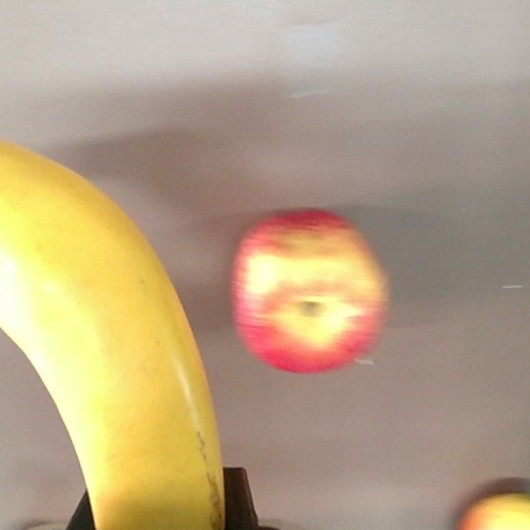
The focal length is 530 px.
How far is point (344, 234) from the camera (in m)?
0.233
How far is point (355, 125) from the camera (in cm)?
25.2
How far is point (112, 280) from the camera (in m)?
0.113
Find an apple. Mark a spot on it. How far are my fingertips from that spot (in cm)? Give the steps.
Where the fingertips would meet: at (170, 498), depth ≈ 16.4 cm
Apple: at (310, 283), depth ≈ 22.5 cm
Ahead = object depth - fingertip depth = 22.5 - 16.4 = 6.1 cm
Right of the fingertips ≈ 5.6 cm
Down from the fingertips ≈ -6.9 cm
Total distance = sqrt(ahead^2 + right^2 + down^2) = sqrt(6.1^2 + 5.6^2 + (-6.9)^2) = 10.8 cm
